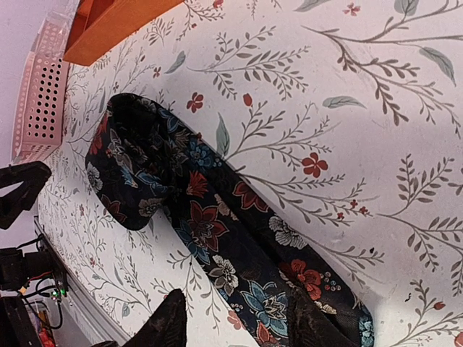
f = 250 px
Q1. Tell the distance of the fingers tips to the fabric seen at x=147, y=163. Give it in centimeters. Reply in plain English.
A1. The gap between the jaw tips and the fabric seen at x=147, y=163 is about 11.2cm.

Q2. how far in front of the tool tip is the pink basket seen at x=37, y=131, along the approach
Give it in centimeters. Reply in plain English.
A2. Ignoring sideways offset, the pink basket seen at x=37, y=131 is ahead of the fingertips along the tool axis by 27.9cm.

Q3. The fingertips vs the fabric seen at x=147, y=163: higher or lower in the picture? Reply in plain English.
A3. In the picture, the fingertips appear lower than the fabric seen at x=147, y=163.

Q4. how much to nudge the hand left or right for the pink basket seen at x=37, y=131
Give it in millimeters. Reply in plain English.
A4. To be in line with the pink basket seen at x=37, y=131, the fingertips should slide 346mm left.

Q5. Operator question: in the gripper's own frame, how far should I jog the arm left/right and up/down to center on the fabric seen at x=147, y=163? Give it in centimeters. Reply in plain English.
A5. To center the fabric seen at x=147, y=163 on the tool axis, the gripper moves 6.1cm left and 2.2cm up.

